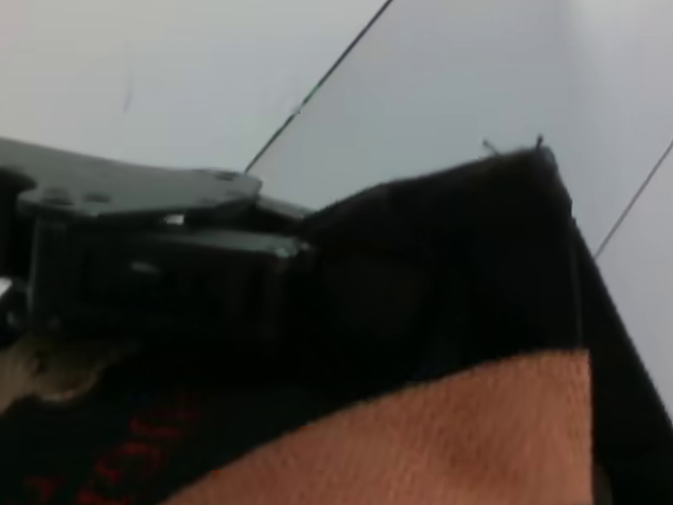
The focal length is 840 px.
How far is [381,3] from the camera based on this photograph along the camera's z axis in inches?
39.17

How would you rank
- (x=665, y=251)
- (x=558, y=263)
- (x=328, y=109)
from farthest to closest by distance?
(x=328, y=109), (x=665, y=251), (x=558, y=263)

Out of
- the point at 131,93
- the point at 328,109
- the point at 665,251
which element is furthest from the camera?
the point at 328,109

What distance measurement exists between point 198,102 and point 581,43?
14.92 inches

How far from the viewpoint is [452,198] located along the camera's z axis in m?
0.153

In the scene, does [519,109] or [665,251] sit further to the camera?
[519,109]

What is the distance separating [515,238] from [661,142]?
2.048 feet

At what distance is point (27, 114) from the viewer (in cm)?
71.6

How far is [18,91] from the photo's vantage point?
706 millimetres

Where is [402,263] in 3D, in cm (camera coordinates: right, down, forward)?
(1.2, 0.2, 15.7)

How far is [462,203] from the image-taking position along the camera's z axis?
152 mm

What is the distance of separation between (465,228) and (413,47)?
822 millimetres

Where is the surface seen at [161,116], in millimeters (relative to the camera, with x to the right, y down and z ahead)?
(-170, -133, 819)

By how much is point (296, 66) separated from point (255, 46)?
0.063m

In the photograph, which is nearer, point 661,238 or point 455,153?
point 661,238

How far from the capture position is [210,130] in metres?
0.866

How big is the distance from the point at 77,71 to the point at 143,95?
73 mm

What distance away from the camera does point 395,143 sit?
86.4cm

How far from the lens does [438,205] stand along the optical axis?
15.4 cm

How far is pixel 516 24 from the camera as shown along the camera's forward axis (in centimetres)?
89.1

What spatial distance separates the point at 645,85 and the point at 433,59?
235 mm

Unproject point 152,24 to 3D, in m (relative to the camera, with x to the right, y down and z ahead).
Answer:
(-0.170, -0.211, 0.783)

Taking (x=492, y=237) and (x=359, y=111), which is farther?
(x=359, y=111)
